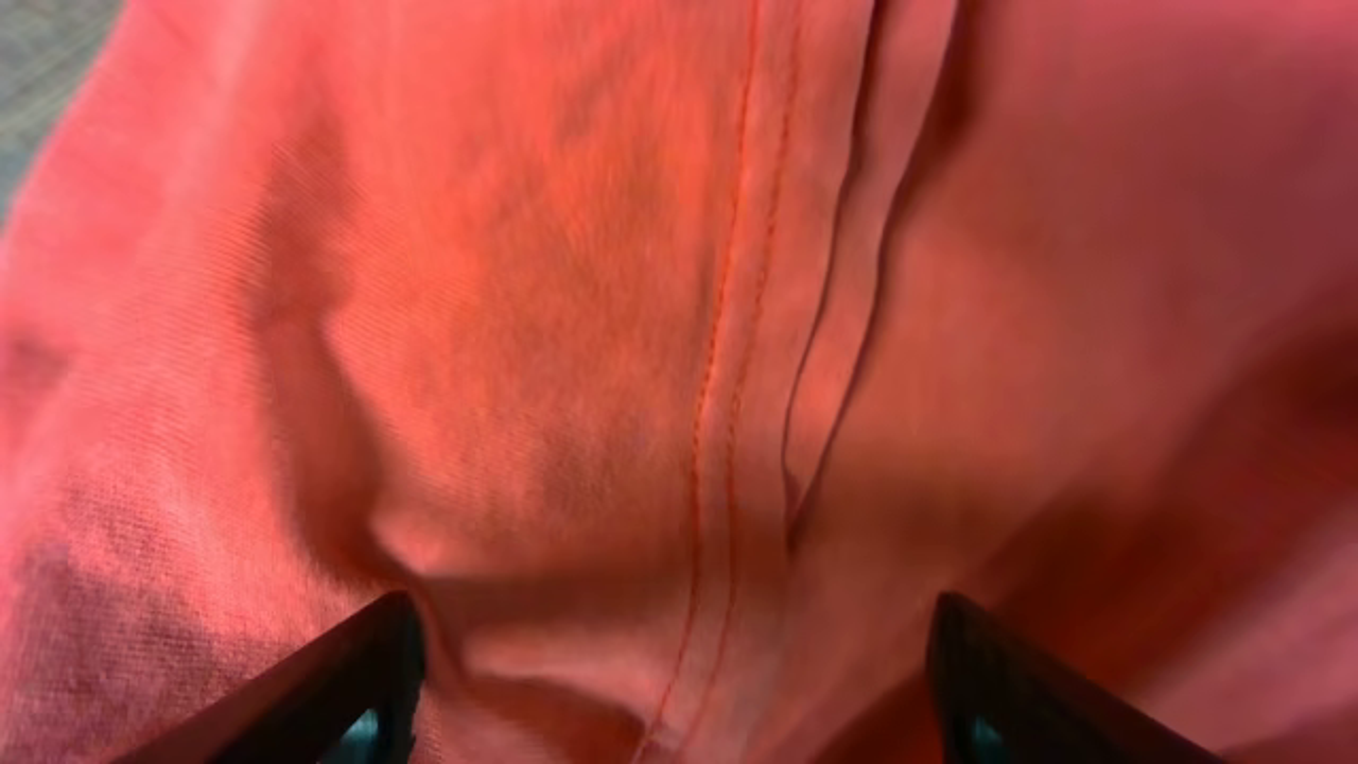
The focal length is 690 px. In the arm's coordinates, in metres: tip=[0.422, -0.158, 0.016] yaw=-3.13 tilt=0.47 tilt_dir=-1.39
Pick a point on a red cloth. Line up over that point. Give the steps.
Red cloth: at (671, 327)
Where the gripper would land: (678, 606)
Error right in the image ≈ -0.002 m
Error up in the image ≈ 0.042 m
Image right, in the arm's axes = (cos(yaw), sin(yaw)) = (cos(-3.13), sin(-3.13)) = (-1.000, -0.012)
Image up, in the arm's axes = (-sin(yaw), cos(yaw)) = (0.012, -1.000)
Move = error right × image right + error up × image up = -0.002 × (-1.000, -0.012) + 0.042 × (0.012, -1.000) = (0.003, -0.042) m
Goal = tip + move = (0.422, -0.158) + (0.003, -0.042) = (0.425, -0.200) m
Length of the move = √(0.003² + (-0.042)²) = 0.042 m
Lined up to begin with (within 0.02 m)? 0.042 ≥ 0.02, so no
